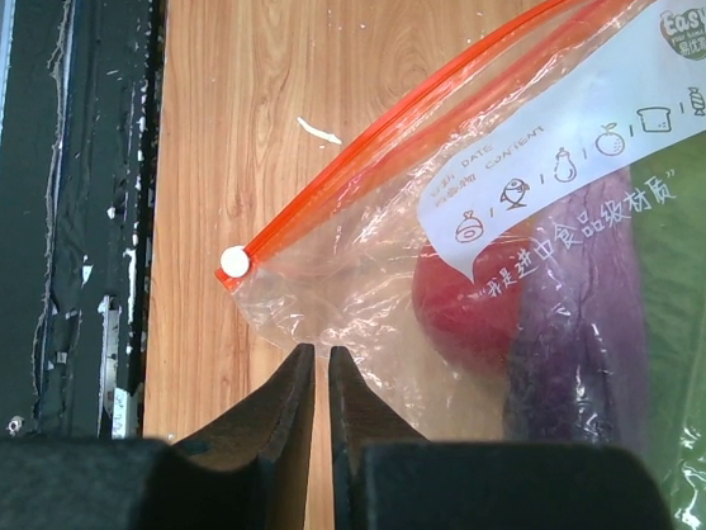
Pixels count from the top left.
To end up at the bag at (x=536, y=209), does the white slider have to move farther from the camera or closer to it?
closer
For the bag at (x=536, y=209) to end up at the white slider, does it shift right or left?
left
